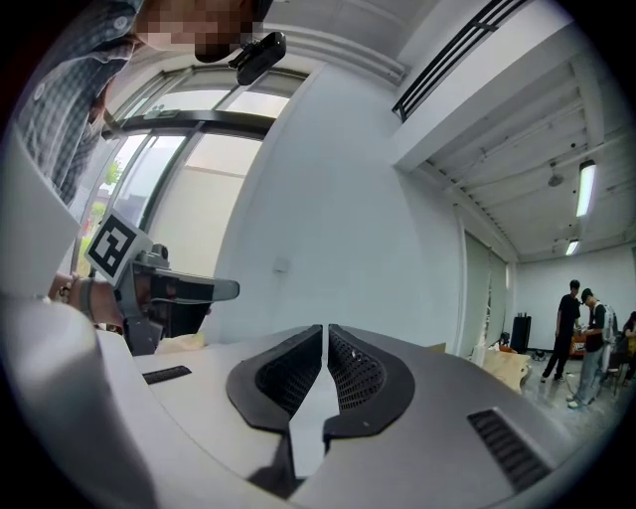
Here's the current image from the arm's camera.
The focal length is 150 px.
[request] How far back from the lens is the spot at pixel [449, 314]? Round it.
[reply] 49 inches, roughly.
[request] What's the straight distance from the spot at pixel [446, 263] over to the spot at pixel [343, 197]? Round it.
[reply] It comes to 51 inches.
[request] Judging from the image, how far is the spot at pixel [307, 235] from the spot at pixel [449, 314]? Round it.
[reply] Straight line: 65 inches.
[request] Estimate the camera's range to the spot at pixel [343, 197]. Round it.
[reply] Roughly 41 inches from the viewpoint.
